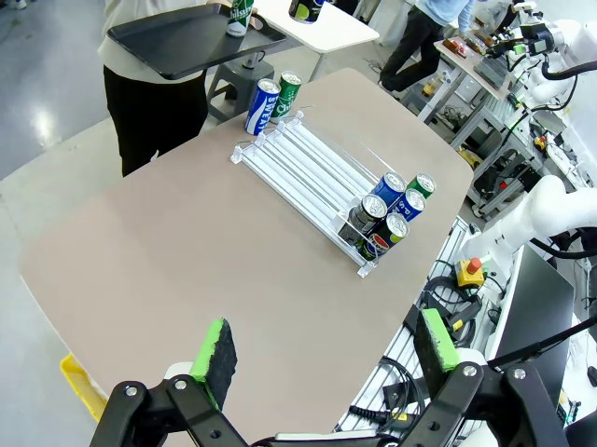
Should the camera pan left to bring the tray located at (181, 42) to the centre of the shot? Yes.
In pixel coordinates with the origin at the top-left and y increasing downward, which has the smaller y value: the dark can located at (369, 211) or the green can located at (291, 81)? The green can.
